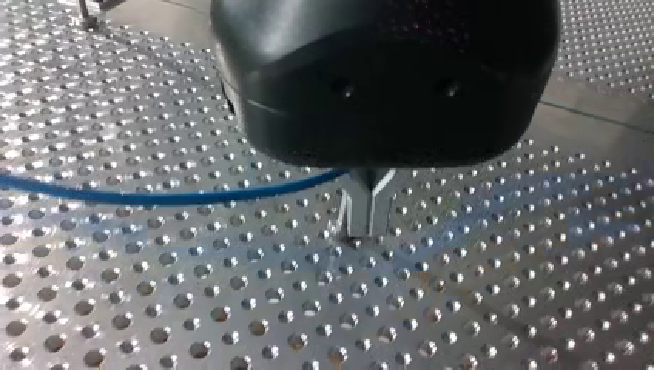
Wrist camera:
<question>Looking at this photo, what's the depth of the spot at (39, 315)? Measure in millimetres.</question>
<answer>217 mm.</answer>
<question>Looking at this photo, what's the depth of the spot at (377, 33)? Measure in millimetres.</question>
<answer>71 mm.</answer>
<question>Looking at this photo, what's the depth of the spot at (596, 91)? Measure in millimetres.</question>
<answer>446 mm.</answer>
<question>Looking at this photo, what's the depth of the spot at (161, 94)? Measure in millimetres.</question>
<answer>354 mm.</answer>
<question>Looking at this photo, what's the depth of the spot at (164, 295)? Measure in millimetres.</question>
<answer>232 mm.</answer>
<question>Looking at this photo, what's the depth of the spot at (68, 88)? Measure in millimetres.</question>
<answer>345 mm.</answer>
